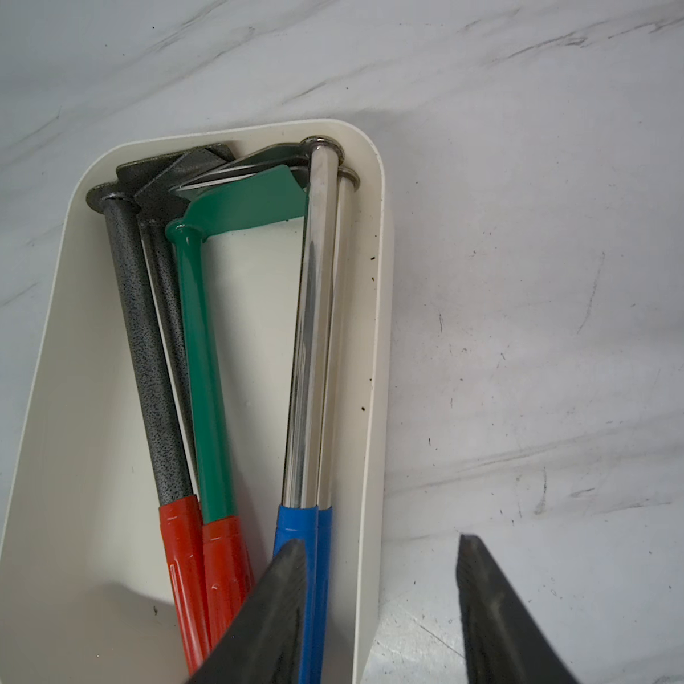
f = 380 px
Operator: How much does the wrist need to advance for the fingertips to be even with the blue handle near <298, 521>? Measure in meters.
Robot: roughly 0.105 meters
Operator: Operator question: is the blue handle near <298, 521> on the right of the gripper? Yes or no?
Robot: no
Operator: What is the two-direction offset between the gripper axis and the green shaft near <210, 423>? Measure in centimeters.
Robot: left 12.8 centimeters and down 8.9 centimeters
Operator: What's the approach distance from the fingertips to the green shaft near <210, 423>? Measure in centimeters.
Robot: roughly 16.5 centimeters
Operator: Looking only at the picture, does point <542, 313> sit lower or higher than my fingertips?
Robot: higher
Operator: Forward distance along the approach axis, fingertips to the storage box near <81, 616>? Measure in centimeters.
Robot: roughly 11.1 centimeters
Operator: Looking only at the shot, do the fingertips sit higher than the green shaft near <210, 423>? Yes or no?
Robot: no
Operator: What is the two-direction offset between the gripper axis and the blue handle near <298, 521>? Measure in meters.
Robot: left 0.053 meters and down 0.113 meters
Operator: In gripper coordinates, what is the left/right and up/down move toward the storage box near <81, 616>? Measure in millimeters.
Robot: left 232 millimeters and down 220 millimeters
